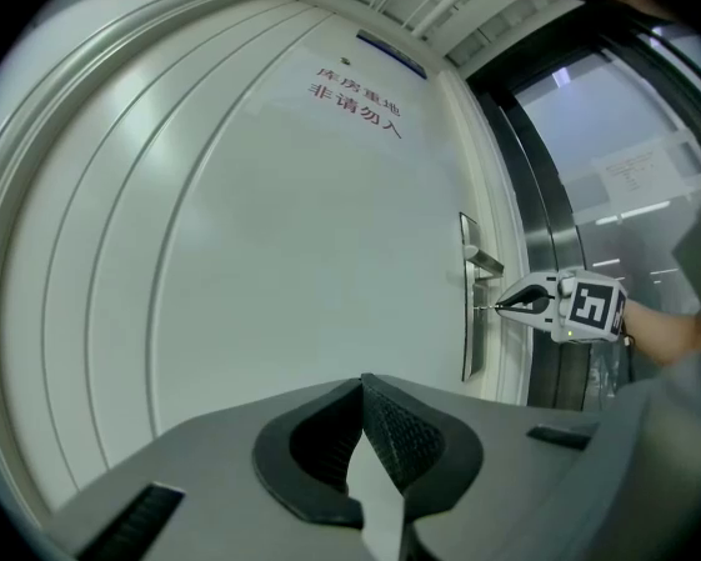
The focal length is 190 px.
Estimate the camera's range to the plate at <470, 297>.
roughly 12.4 in

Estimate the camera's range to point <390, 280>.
roughly 9.5 in

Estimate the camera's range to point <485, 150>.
roughly 16.8 in

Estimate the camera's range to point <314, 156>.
roughly 8.5 in

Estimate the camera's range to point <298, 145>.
roughly 8.2 in

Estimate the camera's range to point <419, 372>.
roughly 9.5 in

